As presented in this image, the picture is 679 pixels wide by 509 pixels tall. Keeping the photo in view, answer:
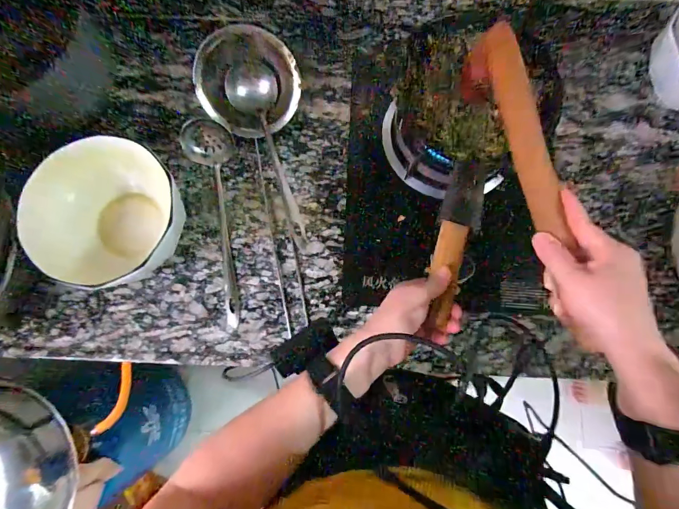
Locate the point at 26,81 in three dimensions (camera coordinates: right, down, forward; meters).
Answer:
(-0.373, -0.206, 0.424)

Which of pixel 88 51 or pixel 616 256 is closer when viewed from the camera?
pixel 616 256

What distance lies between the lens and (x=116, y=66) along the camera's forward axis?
490mm

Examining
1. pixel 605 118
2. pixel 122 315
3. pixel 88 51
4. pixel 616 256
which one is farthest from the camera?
pixel 605 118

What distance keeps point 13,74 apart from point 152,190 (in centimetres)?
22.9

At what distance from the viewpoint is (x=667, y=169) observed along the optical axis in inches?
22.19

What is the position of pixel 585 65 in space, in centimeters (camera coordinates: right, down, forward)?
(39.5, -30.3, 57.7)

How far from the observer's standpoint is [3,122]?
417mm

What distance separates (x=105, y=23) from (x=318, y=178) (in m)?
0.34

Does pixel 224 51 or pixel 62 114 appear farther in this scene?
pixel 224 51

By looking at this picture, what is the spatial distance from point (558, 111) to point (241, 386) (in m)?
0.66

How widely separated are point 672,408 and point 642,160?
48.7 centimetres

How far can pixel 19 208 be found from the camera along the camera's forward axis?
0.46m

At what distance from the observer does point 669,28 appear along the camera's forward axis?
1.804ft

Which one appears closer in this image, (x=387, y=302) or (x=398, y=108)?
(x=387, y=302)

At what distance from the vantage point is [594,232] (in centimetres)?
32.2

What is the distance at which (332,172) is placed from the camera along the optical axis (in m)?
0.57

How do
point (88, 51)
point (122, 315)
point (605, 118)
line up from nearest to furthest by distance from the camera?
1. point (88, 51)
2. point (122, 315)
3. point (605, 118)

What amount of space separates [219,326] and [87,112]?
1.144 ft

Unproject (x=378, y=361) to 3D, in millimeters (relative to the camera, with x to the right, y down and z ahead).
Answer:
(39, 108, 360)

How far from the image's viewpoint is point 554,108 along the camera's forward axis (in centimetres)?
58.0

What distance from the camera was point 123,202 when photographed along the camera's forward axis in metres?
0.57

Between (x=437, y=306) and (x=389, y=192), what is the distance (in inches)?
8.74
